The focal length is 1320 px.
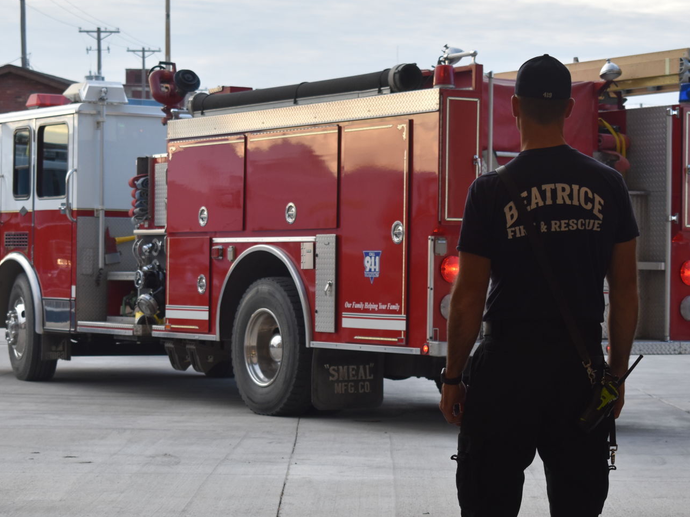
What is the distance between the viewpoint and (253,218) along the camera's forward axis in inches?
421

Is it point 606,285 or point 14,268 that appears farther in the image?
point 14,268

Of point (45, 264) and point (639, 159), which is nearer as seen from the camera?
point (639, 159)

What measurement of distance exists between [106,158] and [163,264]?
1.52m

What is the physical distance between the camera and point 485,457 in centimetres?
405

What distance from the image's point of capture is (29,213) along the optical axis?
1329 cm

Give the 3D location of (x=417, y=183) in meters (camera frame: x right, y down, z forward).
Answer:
(0.51, -0.53, 9.30)

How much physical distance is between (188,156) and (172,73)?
39.9 inches

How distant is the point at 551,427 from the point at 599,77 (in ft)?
21.5

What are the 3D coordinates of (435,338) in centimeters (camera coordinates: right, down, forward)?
(63, 56, 926)

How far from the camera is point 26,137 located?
44.1 ft

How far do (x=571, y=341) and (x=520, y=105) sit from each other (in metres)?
0.78

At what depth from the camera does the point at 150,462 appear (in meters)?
8.27

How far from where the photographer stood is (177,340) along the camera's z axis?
11.8 metres

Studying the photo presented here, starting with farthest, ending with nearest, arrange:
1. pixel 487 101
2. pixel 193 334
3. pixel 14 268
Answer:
pixel 14 268, pixel 193 334, pixel 487 101

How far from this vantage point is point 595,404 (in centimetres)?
406

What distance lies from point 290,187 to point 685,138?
3019 millimetres

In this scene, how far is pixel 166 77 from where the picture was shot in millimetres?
12051

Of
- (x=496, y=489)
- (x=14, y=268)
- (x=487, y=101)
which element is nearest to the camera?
(x=496, y=489)

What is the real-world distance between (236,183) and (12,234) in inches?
145

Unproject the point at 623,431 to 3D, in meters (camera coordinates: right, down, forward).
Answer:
(2.12, 1.32, 10.07)

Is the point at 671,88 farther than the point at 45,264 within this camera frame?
No

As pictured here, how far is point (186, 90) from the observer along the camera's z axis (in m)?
12.1
